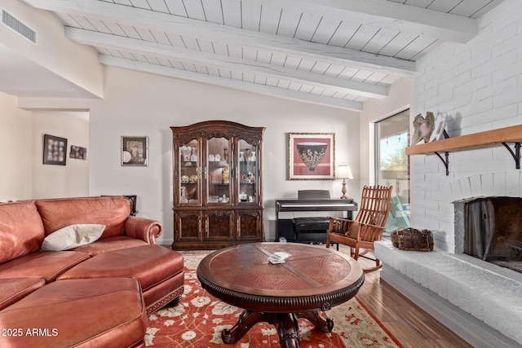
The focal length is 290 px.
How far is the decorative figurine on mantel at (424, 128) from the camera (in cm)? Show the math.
Edges: (426, 111), (424, 142)
Physical size: about 30.4 cm
Size in the image = sqrt((426 - 424)^2 + (142 - 111)^2) = 31 px
Distance = focal length * physical size / size in the image = 290 * 30.4 / 31 = 284.4 cm
